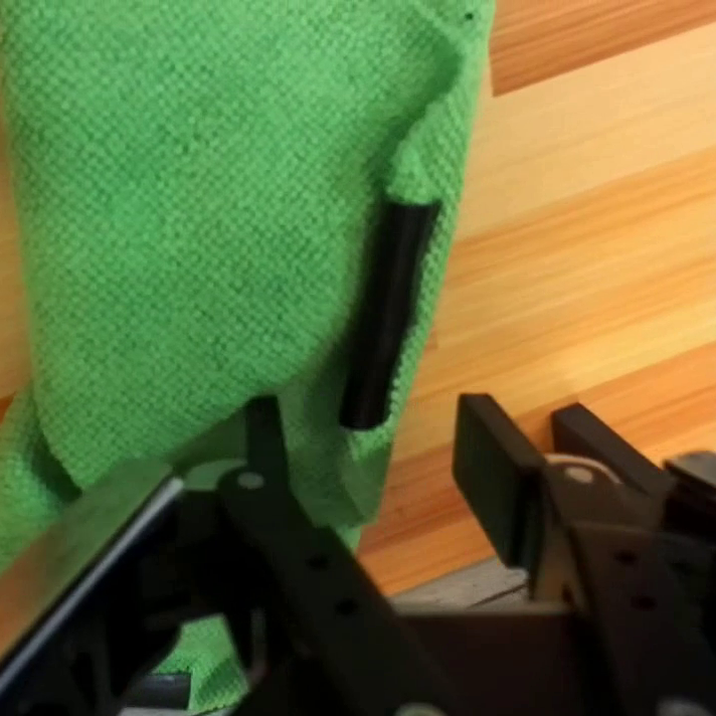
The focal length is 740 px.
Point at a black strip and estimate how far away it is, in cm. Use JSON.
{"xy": [390, 312], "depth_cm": 16.6}
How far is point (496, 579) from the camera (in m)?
0.228
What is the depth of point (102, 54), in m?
0.140
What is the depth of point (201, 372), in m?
0.167
